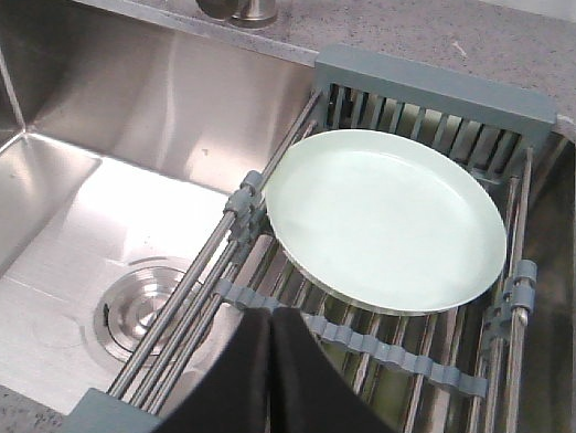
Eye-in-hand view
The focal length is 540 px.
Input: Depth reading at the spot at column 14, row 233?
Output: The camera sees the spot at column 14, row 233 at a depth of 562 mm.
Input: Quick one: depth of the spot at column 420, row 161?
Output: The distance between the camera and the spot at column 420, row 161 comes out to 464 mm.
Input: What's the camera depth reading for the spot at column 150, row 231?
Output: The distance between the camera and the spot at column 150, row 231 comes out to 576 mm.
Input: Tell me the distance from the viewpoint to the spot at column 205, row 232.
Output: Relative to the camera, the spot at column 205, row 232 sits at a depth of 577 mm.
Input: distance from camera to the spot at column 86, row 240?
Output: The range from the camera to the spot at column 86, row 240 is 566 mm.
